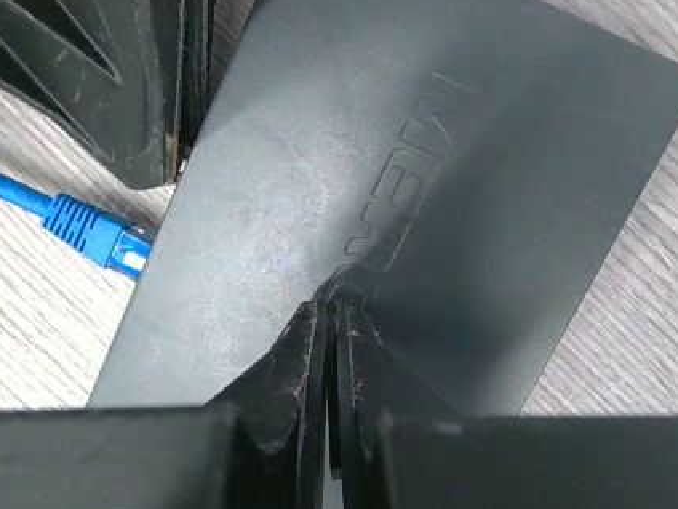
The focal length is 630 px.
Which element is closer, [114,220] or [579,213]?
[579,213]

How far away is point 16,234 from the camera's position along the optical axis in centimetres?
18.9

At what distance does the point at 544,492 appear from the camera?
3.2 cm

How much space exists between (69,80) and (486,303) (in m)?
0.107

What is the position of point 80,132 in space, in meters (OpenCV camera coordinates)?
(-0.062, -0.029, 0.150)

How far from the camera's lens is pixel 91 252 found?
16.8cm

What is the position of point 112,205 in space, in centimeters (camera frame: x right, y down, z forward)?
(-6.6, -1.4, 18.3)

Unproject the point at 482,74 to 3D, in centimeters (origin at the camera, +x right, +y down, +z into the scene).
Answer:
(3.2, -4.0, 13.9)

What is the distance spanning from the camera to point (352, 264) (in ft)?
0.491

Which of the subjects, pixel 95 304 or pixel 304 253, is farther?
pixel 95 304

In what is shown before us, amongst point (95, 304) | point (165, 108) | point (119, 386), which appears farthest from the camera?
point (95, 304)

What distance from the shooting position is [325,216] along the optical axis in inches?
5.86

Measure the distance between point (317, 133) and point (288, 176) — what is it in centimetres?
1.2

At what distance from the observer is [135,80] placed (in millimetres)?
132

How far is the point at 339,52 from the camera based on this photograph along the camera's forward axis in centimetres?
14.3

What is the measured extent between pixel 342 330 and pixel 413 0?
0.075 m

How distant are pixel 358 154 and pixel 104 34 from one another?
0.195ft

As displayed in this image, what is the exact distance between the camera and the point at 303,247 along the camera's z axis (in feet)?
0.494

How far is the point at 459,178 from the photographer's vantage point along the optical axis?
5.62 inches

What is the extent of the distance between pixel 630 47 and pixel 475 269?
59 mm

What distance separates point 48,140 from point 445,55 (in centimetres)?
11.8

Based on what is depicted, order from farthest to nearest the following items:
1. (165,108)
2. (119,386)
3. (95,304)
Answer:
(95,304), (119,386), (165,108)

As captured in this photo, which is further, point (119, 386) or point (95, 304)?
point (95, 304)
